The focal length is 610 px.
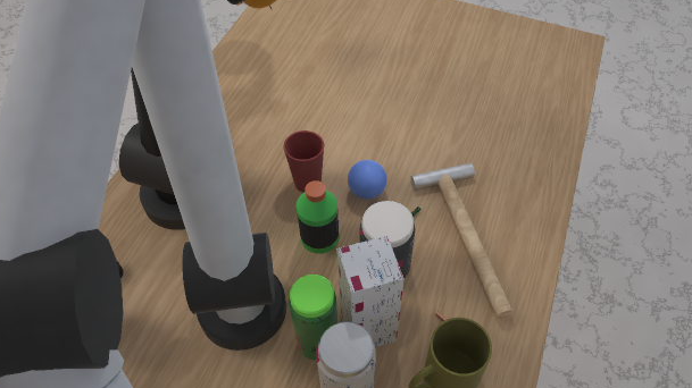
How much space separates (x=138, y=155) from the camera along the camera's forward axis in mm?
936

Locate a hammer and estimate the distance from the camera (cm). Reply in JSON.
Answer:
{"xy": [466, 229], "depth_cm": 98.3}

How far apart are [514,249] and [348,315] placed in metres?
0.32

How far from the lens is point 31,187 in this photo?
41.6cm

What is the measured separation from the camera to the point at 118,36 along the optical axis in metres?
0.45

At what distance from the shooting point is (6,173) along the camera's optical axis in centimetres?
41.7

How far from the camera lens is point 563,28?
1.32m

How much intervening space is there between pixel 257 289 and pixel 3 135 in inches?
16.61

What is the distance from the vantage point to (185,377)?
875 millimetres

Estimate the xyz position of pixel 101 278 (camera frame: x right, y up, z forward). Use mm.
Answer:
(-172, -60, 451)

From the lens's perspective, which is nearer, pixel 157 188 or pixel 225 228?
pixel 225 228

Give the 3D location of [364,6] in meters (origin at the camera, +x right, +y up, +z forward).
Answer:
(0.041, 0.419, 1.373)

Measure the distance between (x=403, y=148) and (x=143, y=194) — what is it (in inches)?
17.71

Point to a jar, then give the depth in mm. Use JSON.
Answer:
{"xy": [347, 367], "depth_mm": 720}

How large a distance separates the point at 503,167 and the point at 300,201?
393mm

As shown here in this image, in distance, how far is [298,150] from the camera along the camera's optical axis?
1.04 m

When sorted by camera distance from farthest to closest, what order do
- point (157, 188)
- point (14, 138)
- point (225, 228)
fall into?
point (157, 188) > point (225, 228) > point (14, 138)

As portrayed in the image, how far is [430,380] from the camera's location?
828 mm

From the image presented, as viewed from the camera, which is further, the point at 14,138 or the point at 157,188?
the point at 157,188
